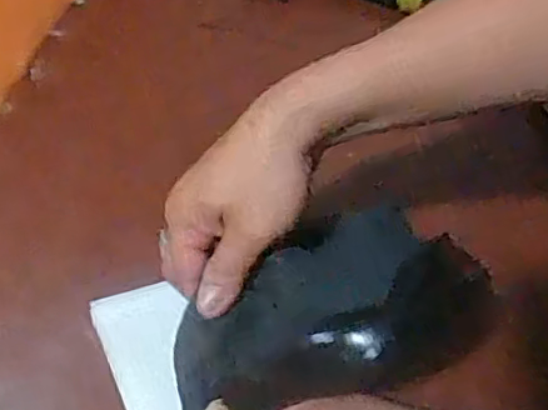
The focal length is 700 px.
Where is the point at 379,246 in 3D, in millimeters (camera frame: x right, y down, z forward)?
(65, 27, 450)

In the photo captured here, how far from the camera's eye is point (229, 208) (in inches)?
15.65

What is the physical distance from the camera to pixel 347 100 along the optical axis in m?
0.39

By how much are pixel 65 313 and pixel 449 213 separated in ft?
1.12

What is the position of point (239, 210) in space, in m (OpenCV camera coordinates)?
(-0.020, 0.003, 0.398)

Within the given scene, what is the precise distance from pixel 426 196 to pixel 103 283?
28.7cm

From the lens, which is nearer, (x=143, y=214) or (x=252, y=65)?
(x=143, y=214)

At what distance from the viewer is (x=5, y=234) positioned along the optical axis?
574 mm

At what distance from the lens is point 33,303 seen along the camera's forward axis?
21.80 inches

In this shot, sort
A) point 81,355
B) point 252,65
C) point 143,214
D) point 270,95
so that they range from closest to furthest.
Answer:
point 270,95 → point 81,355 → point 143,214 → point 252,65

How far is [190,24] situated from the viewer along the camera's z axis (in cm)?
68.7

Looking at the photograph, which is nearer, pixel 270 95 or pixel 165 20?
pixel 270 95

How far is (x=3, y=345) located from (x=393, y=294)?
1.017 ft

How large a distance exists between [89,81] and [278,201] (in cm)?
31.9

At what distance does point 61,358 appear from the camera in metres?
0.54

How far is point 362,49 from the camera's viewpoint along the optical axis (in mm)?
401

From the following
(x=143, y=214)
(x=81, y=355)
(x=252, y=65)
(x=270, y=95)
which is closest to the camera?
(x=270, y=95)

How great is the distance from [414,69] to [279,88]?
7.3cm

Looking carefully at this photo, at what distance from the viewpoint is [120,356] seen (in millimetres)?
459

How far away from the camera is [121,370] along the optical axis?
0.46 m

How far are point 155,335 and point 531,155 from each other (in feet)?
1.18

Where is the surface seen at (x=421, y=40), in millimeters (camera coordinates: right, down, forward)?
(78, -88, 390)
